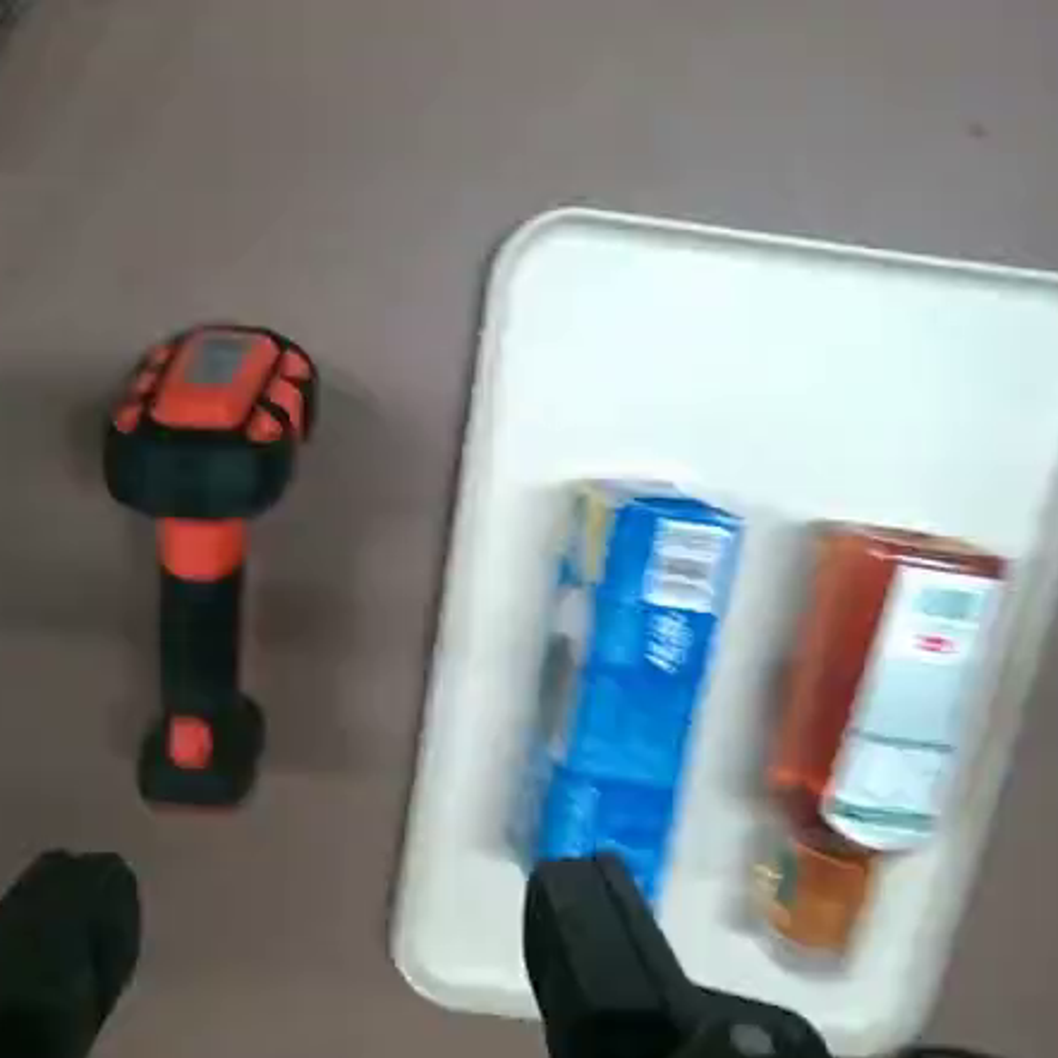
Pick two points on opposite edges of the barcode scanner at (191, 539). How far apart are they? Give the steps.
Real size ≈ 19.6 cm
Edge pixels: (150, 800), (226, 325)
Size in the image = √((226 − 150)² + (800 − 325)²) = 481 px
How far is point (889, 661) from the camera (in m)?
0.36
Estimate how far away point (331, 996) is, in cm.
47.0
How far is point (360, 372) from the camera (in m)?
0.40
